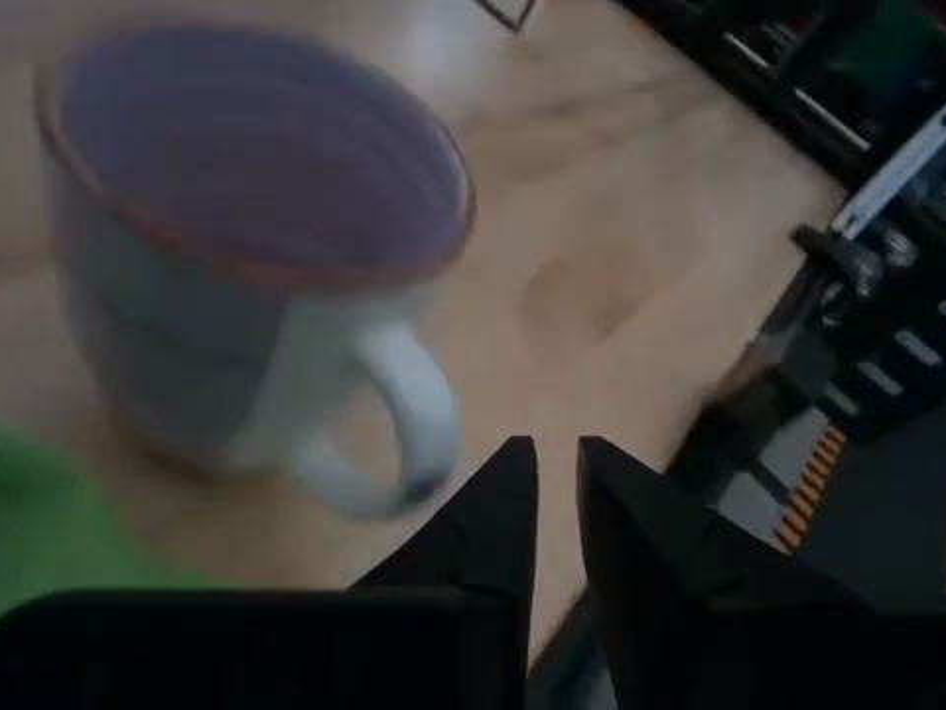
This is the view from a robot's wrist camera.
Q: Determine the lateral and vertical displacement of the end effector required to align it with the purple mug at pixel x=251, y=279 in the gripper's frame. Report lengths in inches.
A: 2.1 in to the left, 1.2 in up
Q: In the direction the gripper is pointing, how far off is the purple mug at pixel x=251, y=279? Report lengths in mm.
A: 14 mm
